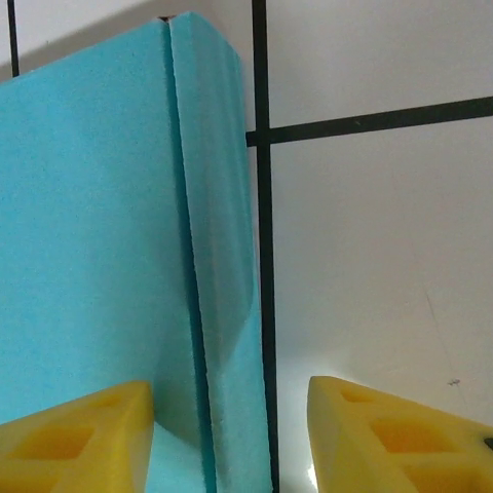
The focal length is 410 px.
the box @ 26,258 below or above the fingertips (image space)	above
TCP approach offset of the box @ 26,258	0.037 m
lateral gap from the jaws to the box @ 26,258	left 0.059 m
